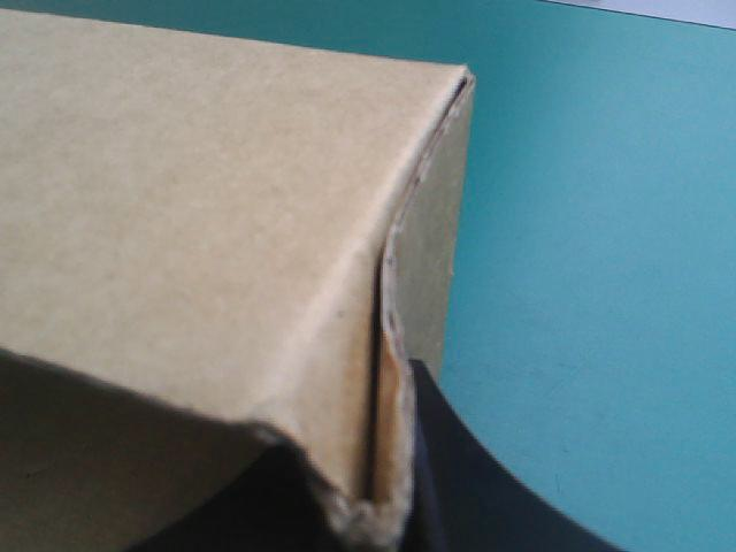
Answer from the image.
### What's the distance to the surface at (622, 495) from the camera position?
23.2 centimeters.

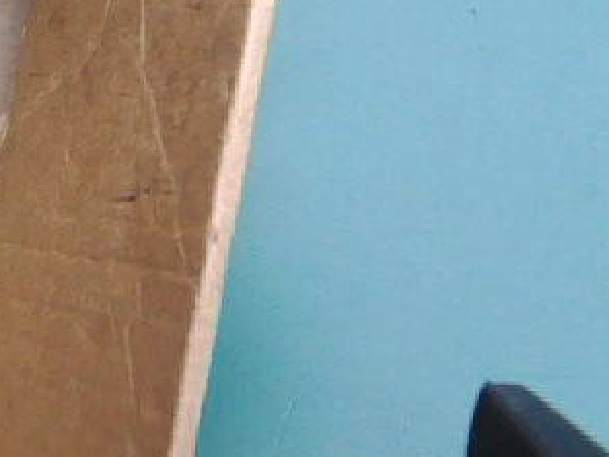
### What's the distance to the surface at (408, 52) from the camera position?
30.5 centimeters.

